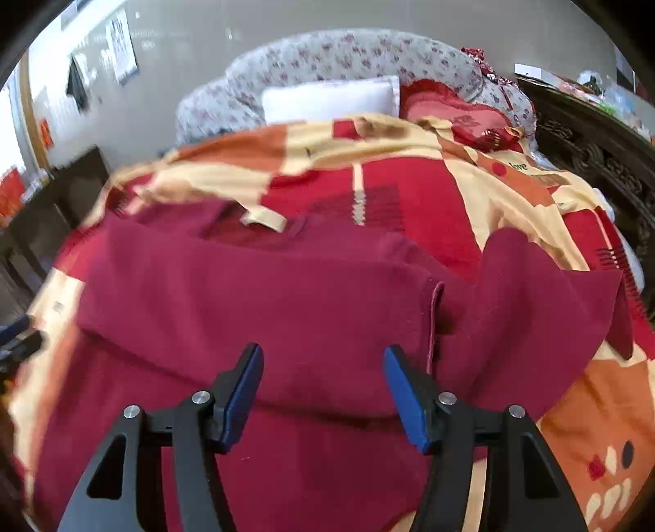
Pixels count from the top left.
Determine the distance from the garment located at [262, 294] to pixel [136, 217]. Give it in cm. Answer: roughly 23.5 centimeters
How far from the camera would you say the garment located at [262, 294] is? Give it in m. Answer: roughly 0.172 meters
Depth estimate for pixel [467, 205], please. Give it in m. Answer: roughly 0.249 meters
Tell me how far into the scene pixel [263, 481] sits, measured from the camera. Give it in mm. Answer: roughly 110 millimeters
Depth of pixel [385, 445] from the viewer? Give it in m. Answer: roughly 0.106 meters
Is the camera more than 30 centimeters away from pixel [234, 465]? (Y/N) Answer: N
